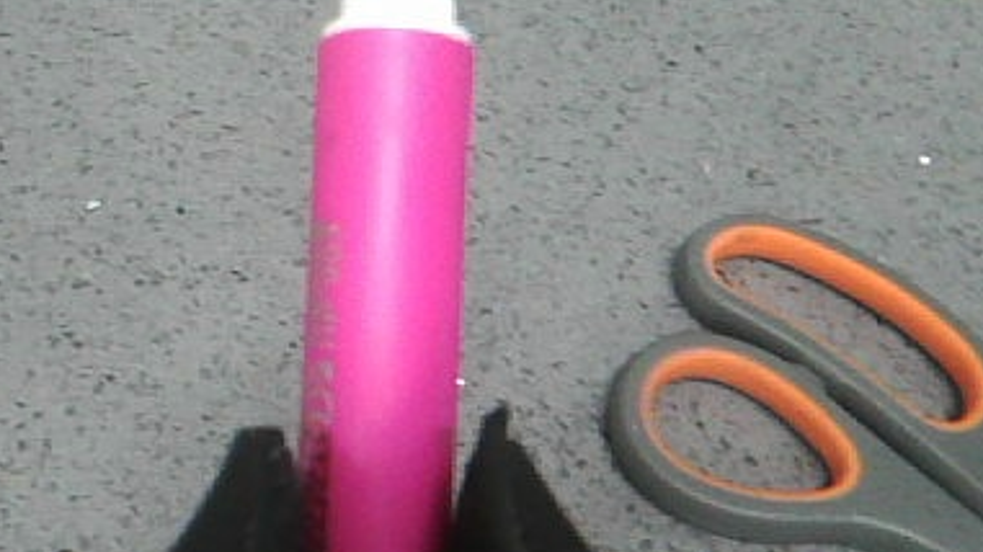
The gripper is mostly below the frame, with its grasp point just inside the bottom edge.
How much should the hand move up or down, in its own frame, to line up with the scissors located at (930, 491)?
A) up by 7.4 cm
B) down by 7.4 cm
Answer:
B)
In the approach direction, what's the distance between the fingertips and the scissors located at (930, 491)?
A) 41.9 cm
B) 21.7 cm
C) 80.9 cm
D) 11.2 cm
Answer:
D)
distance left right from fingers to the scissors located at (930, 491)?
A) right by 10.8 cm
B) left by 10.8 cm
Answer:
A)
